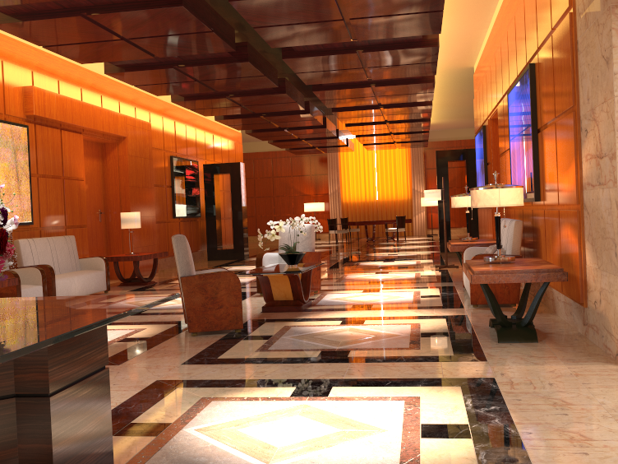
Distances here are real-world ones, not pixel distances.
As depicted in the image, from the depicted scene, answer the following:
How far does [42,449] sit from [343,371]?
2727 millimetres

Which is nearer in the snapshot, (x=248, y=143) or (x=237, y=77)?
(x=237, y=77)

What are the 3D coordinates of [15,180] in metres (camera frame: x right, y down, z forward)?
(-4.14, -0.72, 10.18)

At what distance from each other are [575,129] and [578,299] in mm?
1385

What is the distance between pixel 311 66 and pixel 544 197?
14.9ft

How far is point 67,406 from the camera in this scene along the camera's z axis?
2810mm

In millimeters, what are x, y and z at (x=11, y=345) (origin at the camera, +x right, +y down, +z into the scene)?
(-942, 358, 2297)

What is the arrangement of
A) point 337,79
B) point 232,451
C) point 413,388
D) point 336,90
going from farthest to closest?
point 336,90
point 337,79
point 413,388
point 232,451

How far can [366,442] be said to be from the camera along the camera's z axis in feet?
11.6

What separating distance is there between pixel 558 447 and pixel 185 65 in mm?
8324

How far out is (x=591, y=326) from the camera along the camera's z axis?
581 centimetres

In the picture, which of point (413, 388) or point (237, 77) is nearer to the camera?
point (413, 388)

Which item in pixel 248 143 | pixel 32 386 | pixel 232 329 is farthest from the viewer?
pixel 248 143

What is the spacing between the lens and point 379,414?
158 inches

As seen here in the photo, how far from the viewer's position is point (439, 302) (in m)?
8.60

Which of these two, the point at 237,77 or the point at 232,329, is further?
the point at 237,77

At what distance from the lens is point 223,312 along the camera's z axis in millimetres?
6907

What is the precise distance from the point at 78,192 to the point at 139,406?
334 inches

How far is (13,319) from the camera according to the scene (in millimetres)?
2921

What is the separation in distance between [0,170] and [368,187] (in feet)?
68.4

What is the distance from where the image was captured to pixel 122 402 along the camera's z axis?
4502mm

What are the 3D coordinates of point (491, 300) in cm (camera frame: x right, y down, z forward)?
(149, 56, 598)

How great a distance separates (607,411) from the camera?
389cm
